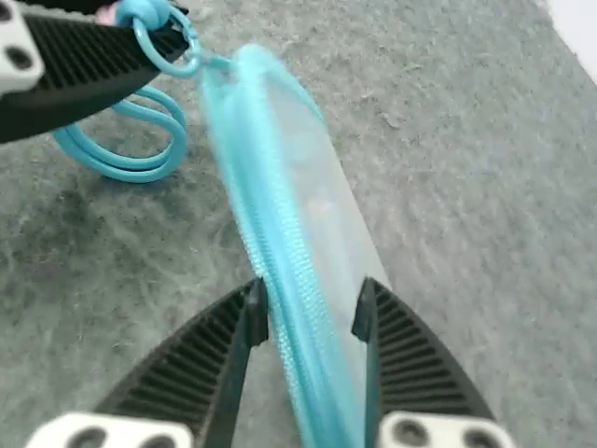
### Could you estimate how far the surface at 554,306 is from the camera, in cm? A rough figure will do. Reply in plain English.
The distance between the lens and the surface at 554,306 is 30 cm.

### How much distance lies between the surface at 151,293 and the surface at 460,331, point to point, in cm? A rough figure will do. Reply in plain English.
The surface at 151,293 and the surface at 460,331 sit about 18 cm from each other.

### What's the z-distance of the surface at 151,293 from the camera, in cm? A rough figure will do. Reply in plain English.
The surface at 151,293 sits 20 cm from the camera.

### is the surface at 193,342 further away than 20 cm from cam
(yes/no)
no

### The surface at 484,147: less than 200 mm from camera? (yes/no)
no

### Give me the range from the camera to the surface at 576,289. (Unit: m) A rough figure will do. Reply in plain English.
The surface at 576,289 lies at roughly 0.31 m from the camera.

